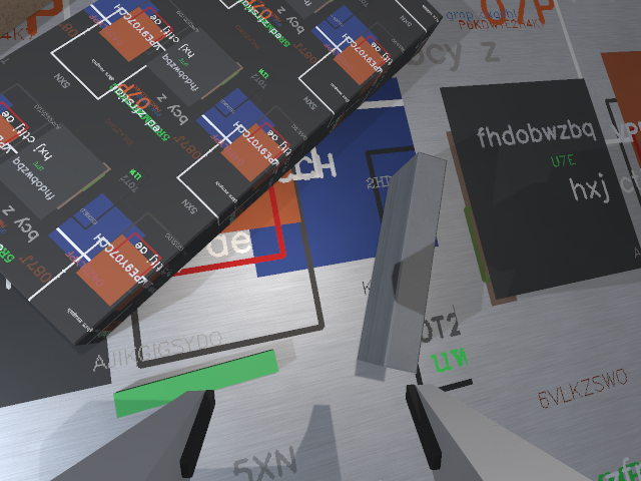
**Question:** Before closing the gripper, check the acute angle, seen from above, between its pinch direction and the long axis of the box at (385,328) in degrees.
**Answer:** 77°

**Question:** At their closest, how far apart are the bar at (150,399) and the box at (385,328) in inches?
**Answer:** 1.5 in

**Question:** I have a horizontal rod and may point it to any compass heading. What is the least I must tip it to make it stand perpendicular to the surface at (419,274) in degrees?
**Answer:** 90°

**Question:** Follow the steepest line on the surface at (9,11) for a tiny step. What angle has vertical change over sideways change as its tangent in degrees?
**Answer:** 90°

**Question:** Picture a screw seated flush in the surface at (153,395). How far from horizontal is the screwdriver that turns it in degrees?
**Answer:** 90°

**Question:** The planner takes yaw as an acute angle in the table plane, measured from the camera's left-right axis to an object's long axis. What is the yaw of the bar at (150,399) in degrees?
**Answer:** 14°

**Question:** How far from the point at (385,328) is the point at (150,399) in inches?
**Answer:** 4.0 in

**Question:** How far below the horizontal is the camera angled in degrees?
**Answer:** 73°

